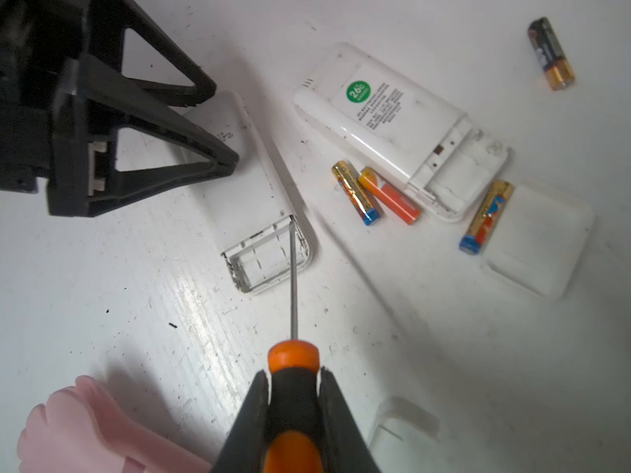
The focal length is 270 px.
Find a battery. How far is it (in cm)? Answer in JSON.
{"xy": [557, 69], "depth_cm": 15.7}
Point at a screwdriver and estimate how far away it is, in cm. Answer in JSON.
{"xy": [294, 434], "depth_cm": 6.5}
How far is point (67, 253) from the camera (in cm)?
20.5
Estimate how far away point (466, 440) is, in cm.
13.6
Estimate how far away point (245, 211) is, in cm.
16.8
